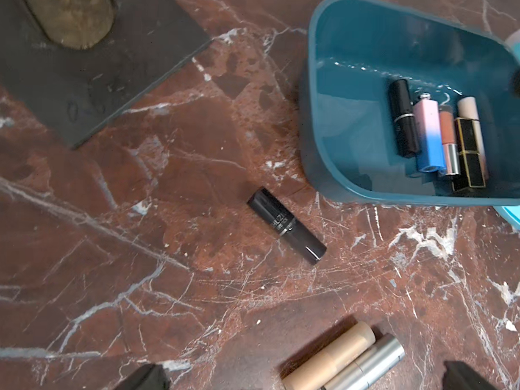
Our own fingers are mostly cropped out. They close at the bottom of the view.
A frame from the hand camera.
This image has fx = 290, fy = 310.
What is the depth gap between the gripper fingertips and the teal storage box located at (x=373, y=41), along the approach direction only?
25.9 cm
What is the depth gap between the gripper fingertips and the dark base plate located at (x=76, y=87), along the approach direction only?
17.0 cm
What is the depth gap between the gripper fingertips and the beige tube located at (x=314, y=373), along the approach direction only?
8.5 cm
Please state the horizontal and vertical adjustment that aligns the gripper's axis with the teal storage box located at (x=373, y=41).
7.0 cm right, 10.5 cm up
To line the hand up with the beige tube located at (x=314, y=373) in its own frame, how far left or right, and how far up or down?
0.9 cm right, 11.6 cm down
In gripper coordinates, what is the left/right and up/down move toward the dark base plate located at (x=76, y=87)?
17.0 cm left, 7.2 cm up
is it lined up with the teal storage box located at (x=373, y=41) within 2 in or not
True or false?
False
